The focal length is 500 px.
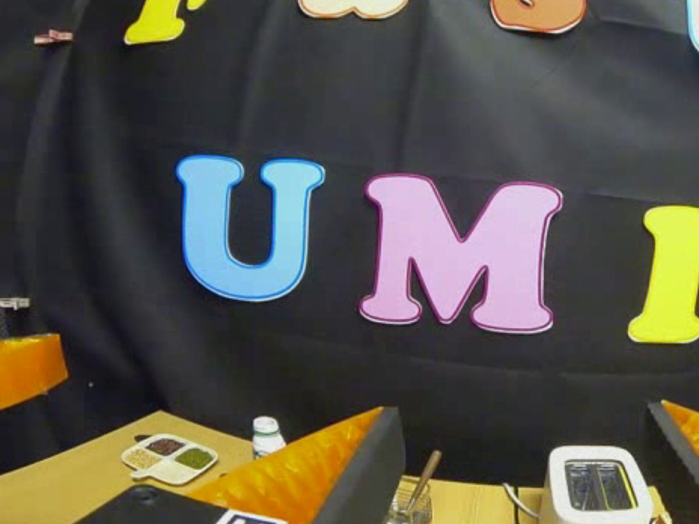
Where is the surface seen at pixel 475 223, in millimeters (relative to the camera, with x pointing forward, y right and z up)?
(903, 241, 83)

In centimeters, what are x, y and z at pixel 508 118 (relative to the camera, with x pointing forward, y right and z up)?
(86.8, 30.2, 32.0)

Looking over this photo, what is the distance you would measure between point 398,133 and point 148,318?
743mm

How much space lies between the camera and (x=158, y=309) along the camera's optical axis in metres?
1.078

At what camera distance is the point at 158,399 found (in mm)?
1117

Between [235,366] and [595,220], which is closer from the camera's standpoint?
[595,220]

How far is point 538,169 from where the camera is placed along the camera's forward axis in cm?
85.9

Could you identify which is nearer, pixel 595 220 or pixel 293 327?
pixel 595 220

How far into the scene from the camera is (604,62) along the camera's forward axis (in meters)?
0.799

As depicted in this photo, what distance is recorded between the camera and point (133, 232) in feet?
3.484

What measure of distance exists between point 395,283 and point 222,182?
0.447 metres

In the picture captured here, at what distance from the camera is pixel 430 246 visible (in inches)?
36.67

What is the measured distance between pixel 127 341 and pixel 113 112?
0.593 meters

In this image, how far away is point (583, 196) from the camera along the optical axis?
836mm

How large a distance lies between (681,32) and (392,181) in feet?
2.408

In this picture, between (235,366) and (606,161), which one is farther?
(235,366)

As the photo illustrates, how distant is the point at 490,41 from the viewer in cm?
86.7

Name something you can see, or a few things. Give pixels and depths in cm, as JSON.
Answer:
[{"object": "small sectioned dish", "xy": [169, 458], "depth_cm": 84.0}, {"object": "white toaster", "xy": [594, 509], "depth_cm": 46.1}]
